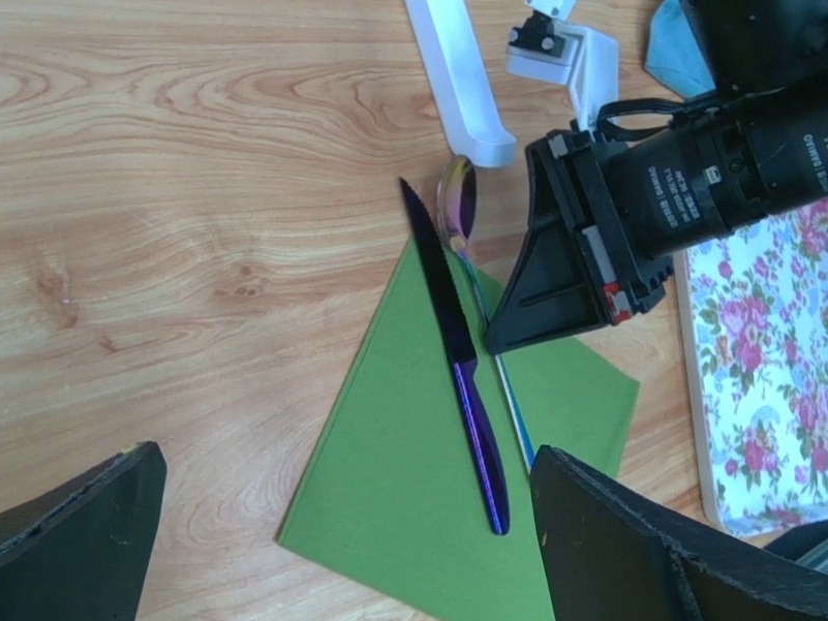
Measured at the fingertips, my distance to the knife is 25.4 cm.
